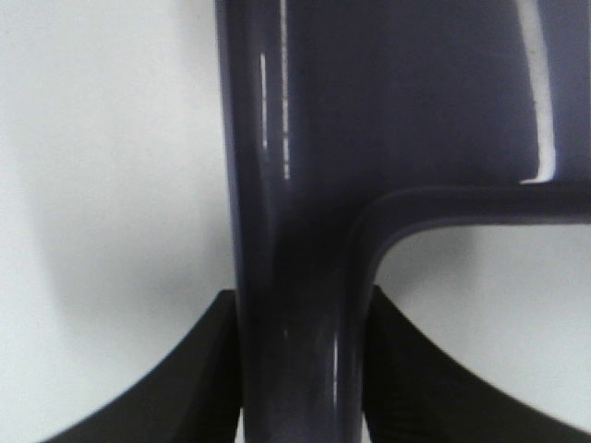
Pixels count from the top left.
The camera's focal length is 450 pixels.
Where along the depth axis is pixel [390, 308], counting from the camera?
~4.1 inches.

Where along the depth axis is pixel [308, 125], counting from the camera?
~4.5 inches.

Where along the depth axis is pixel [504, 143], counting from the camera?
~4.5 inches.

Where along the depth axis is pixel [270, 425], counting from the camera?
~5.0 inches.

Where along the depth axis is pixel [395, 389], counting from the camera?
~3.4 inches.

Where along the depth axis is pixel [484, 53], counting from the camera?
~4.3 inches.

